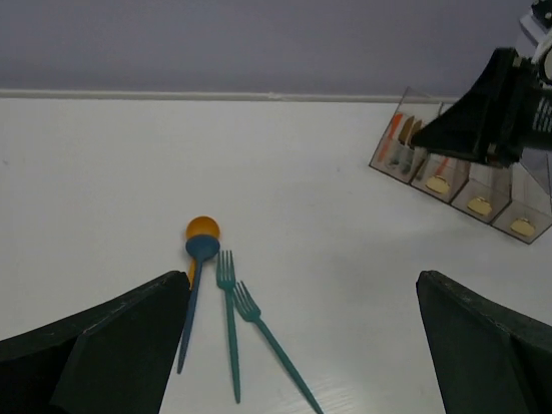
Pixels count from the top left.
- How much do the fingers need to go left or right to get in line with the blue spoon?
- Left by 13.3cm.
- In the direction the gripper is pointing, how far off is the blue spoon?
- 20.6cm.
